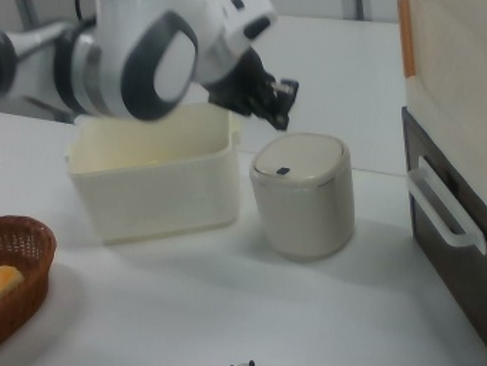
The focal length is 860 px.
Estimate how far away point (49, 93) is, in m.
0.88
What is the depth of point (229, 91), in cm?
99.3
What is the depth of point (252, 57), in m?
0.99
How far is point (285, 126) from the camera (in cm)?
112.1
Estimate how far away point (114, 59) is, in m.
0.82
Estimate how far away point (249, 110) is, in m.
1.07
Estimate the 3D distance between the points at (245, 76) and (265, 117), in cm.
12.3
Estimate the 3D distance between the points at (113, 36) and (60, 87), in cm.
8.5
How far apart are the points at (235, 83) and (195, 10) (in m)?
0.12
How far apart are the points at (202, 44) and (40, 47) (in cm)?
16.3
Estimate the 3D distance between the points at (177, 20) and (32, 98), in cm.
17.1
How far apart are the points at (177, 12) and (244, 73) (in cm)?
14.0
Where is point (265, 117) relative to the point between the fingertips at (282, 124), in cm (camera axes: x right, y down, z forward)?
-2.0, -0.6, -3.0
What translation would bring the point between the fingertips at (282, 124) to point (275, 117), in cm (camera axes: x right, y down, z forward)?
-0.7, -0.4, -4.5
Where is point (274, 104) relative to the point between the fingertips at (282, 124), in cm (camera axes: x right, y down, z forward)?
-0.8, -2.0, -4.8
